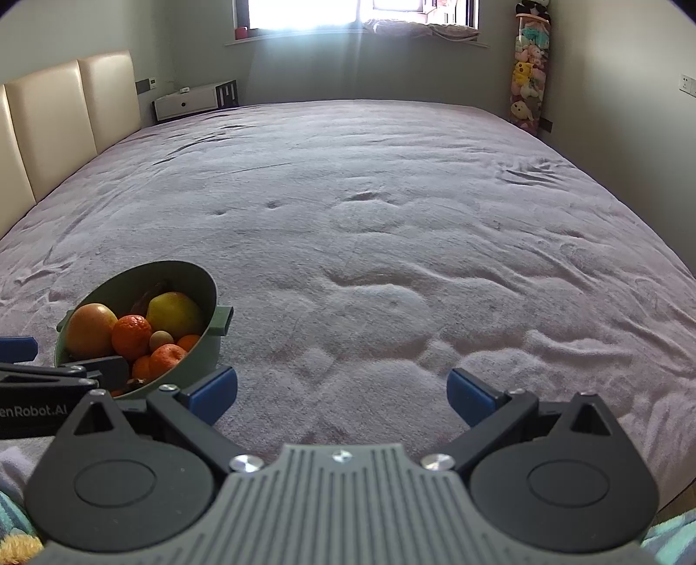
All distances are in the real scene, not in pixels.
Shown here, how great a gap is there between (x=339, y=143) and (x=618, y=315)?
78.0 centimetres

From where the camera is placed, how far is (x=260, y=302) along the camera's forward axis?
387 millimetres

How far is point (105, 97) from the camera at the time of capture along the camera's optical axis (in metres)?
1.050

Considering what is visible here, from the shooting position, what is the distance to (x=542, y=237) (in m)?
0.481

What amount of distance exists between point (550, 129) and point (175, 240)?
8.134 ft

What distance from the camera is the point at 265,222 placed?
527mm

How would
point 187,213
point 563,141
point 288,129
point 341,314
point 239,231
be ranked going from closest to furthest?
point 341,314 < point 239,231 < point 187,213 < point 288,129 < point 563,141

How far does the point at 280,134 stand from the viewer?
37.67 inches

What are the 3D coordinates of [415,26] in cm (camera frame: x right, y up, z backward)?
(47.5, 176.6, -158.1)

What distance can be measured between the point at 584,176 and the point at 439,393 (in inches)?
36.58

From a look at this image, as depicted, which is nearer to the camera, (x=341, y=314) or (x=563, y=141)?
(x=341, y=314)

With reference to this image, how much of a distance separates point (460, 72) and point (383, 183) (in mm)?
1962

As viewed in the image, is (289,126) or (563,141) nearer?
(289,126)

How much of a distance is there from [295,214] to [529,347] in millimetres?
415

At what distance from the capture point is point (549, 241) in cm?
46.9

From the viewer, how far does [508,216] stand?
524mm

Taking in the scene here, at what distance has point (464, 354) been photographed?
321 mm

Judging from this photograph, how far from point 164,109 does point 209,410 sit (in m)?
2.264

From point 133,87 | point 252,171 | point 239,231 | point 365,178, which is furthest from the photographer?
point 133,87

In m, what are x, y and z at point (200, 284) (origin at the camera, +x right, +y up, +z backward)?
(-0.156, 0.010, -0.332)

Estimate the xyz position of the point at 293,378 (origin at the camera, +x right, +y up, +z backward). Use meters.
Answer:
(-0.049, -0.084, -0.311)

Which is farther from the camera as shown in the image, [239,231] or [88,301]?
[239,231]

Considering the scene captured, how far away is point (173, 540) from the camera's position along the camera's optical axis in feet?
0.112
